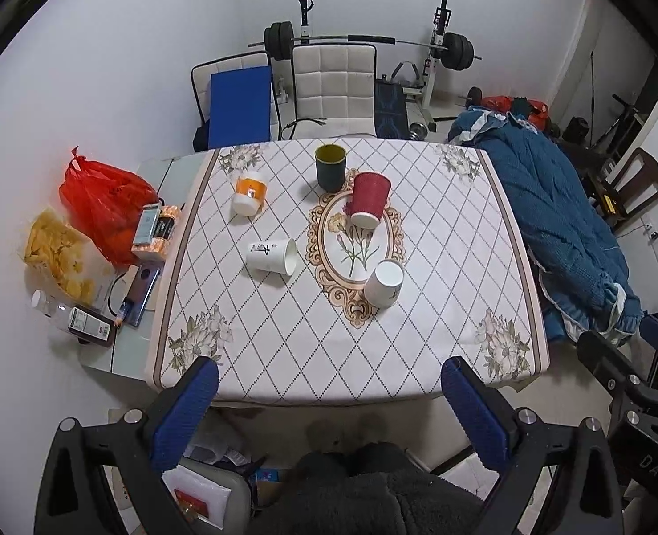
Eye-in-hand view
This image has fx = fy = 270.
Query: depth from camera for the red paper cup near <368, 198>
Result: About 0.563 m from the camera.
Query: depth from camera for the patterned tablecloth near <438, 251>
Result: About 0.576 m from the camera.
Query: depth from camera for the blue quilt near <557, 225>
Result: About 0.981 m from the camera.
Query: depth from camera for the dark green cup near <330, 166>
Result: About 0.567 m from the camera.
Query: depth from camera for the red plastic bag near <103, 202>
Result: About 0.481 m from the camera.
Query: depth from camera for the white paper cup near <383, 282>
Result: About 0.454 m from the camera.
